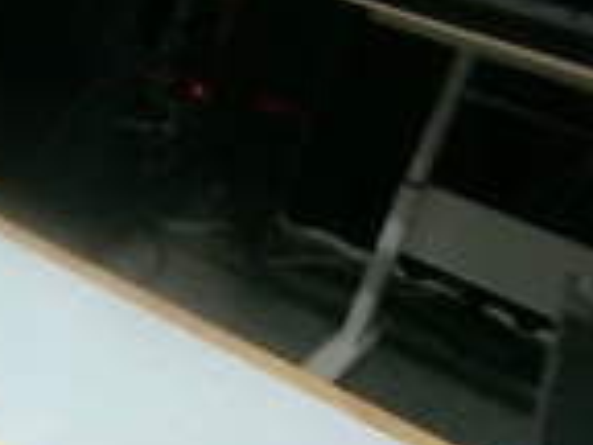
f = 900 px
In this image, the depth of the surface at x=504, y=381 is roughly 2039 mm.
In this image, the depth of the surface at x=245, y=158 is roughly 2117 mm.
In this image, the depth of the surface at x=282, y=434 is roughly 493 mm.
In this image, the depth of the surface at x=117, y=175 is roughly 1873 mm.
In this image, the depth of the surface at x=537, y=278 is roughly 1812 mm.
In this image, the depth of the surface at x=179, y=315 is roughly 601 mm.
